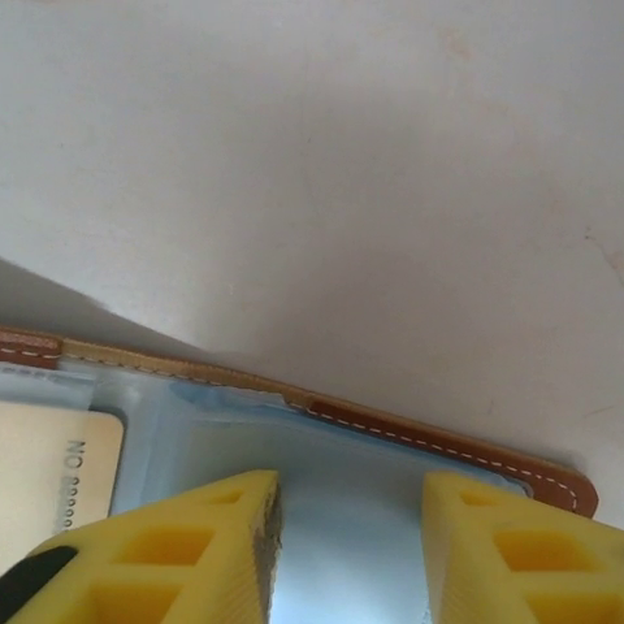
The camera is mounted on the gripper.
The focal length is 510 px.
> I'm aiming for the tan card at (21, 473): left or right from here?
Easy: left.
